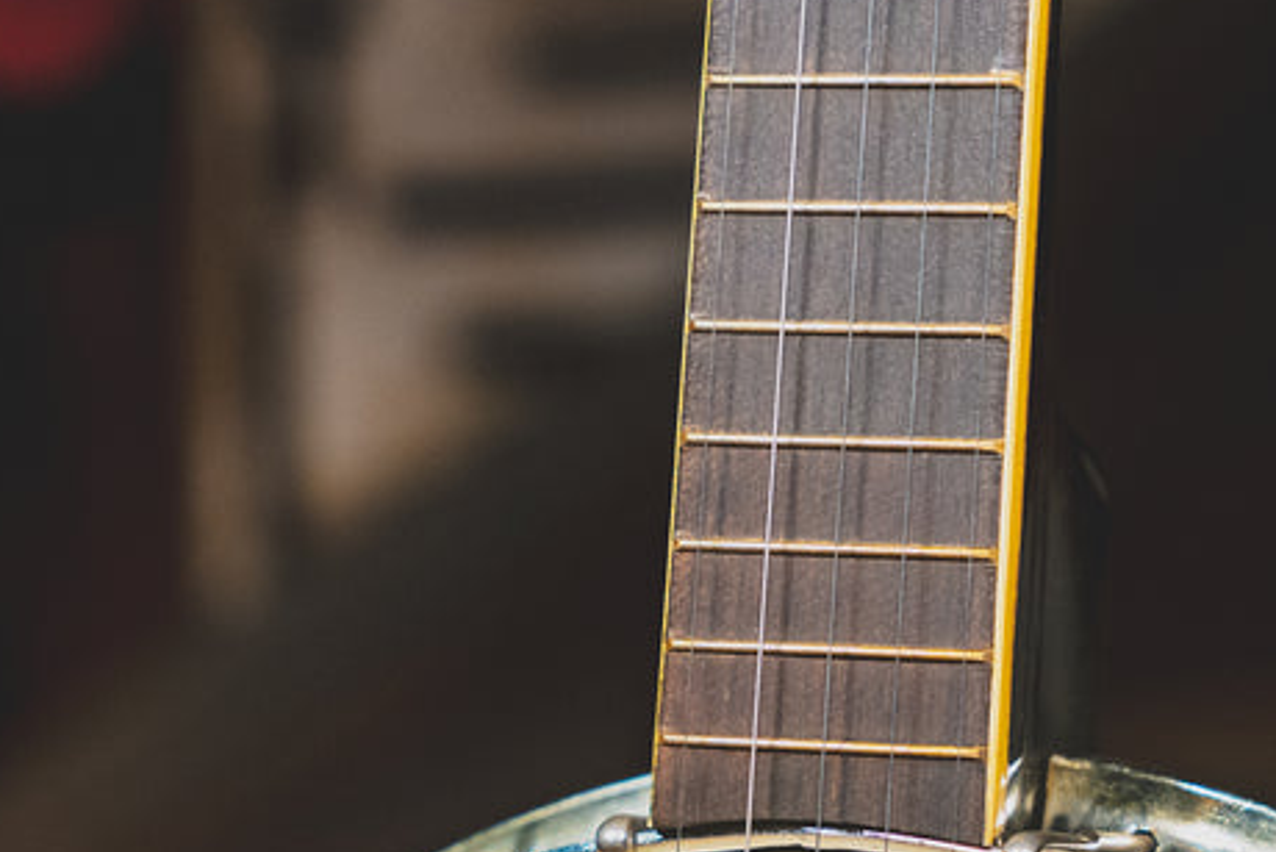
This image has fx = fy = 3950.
- How long is the fret wire at column 830, row 650 physically (inches)?
= 1.9
- What's the z-distance of the fret wire at column 830, row 650 from the camera (inches)?
= 23.6
